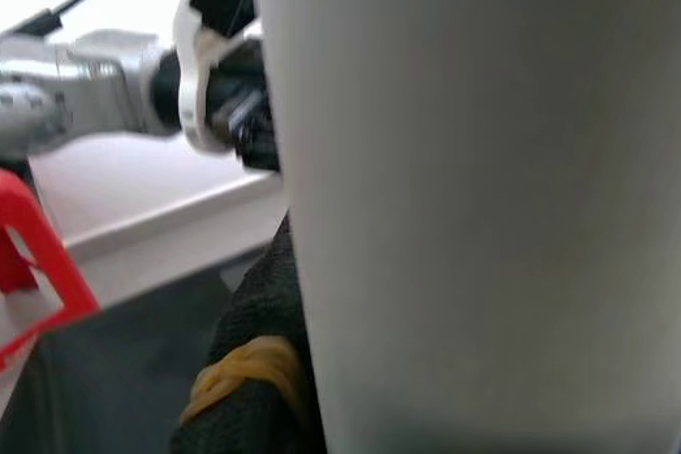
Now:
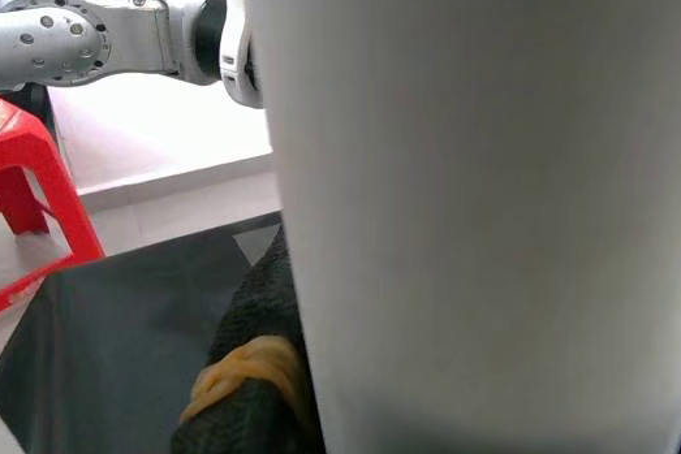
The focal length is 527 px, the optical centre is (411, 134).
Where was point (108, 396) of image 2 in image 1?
[112, 444]
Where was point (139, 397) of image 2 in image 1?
[143, 442]
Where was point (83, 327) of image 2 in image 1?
[81, 380]
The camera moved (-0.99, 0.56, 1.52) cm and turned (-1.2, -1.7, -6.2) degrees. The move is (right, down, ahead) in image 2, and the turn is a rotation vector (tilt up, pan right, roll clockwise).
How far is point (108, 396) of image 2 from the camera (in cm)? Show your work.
Same point in image 1: (112, 444)
Lens distortion: small
With the camera's turn undone = (112, 444) rotated by (1.2, 1.7, 6.2) degrees = (105, 392)
Shift in y = 392 - 396 = -4 px, too small to triangulate
Depth: about 25.5 cm
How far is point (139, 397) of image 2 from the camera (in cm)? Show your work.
Same point in image 1: (143, 442)
Lens distortion: small
With the camera's turn undone = (143, 442) rotated by (1.2, 1.7, 6.2) degrees = (135, 394)
Shift in x = 135 - 139 = -4 px, too small to triangulate
Depth: about 25.6 cm
